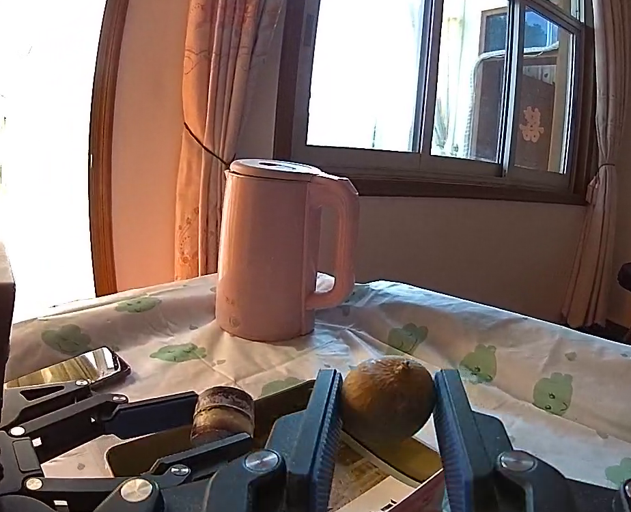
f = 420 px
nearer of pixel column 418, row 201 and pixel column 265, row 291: Pixel column 265, row 291.
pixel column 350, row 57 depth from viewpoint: 1.4 m.
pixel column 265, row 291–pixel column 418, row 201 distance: 1.1 m.
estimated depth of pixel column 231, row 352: 0.5 m.
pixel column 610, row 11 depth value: 1.6 m.
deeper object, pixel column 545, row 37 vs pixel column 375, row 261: Pixel column 545, row 37.
